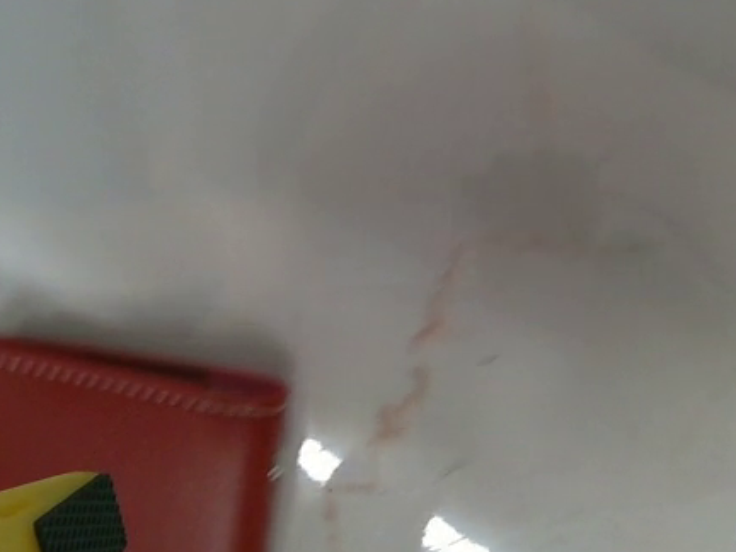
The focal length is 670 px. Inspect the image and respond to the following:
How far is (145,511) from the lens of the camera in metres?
0.142

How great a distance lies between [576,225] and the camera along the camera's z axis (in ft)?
0.427

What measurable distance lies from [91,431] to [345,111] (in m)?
0.084

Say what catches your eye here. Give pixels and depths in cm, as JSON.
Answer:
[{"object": "red wallet-like case", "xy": [169, 508], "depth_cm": 14.2}]

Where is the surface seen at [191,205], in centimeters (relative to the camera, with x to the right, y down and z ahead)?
(-3.8, -1.5, 14.9)

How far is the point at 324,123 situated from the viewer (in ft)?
0.459

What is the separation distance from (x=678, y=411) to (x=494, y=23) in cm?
8.5

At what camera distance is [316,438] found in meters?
0.148

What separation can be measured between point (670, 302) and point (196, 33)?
0.113 m

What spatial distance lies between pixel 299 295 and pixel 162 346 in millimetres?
34

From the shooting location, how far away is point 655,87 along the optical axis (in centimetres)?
12.4

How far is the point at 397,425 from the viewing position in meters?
0.143

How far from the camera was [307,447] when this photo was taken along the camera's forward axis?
14.8 centimetres

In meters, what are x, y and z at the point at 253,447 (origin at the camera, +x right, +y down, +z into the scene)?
(-0.024, 0.036, 0.143)

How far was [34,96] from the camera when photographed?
6.09 inches
